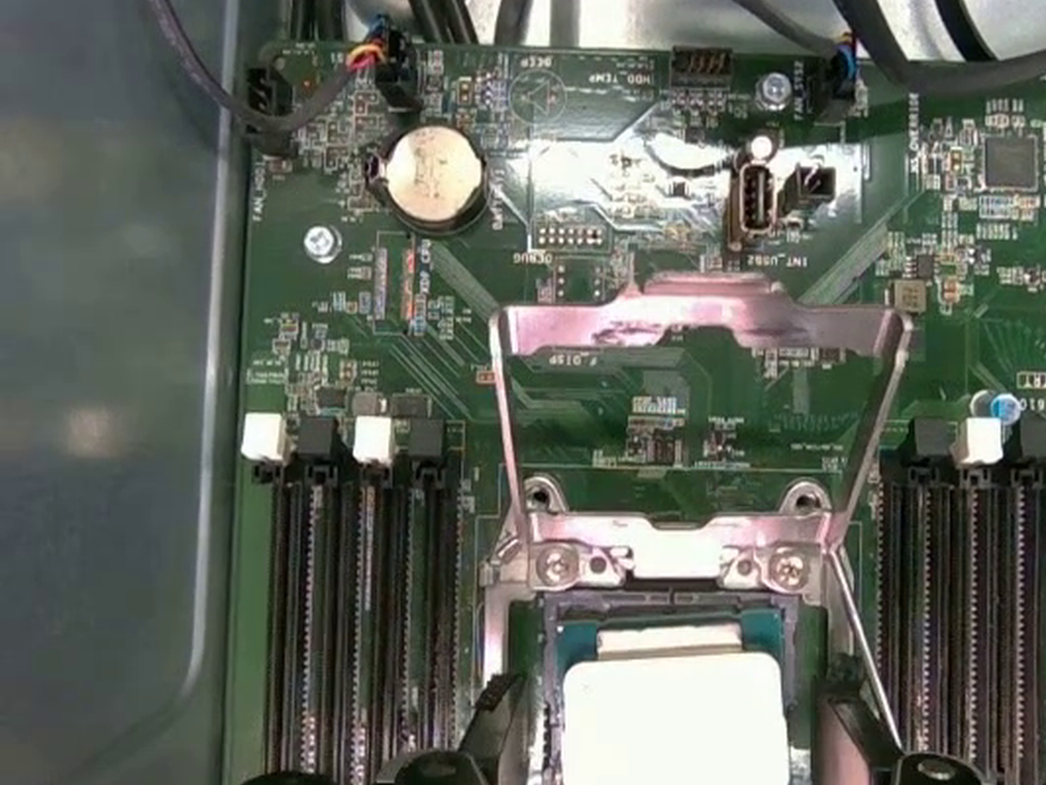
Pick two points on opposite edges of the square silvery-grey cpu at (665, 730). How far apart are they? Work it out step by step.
Actual span ≈ 4.4 cm
Edges: (564, 730), (785, 730)
Span in pixels = 785 − 564 = 221 px
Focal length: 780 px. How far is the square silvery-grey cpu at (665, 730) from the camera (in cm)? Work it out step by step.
Distance = focal length × actual span ÷ span in pixels = 780 × 4.4 ÷ 221 = 15.5 cm
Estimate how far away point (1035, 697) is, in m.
0.158
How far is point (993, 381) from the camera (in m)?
0.166
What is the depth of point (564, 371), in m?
0.164
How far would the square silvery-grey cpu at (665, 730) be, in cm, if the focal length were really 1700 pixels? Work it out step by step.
Distance = focal length × actual span ÷ span in pixels = 1700 × 4.4 ÷ 221 = 33.8 cm
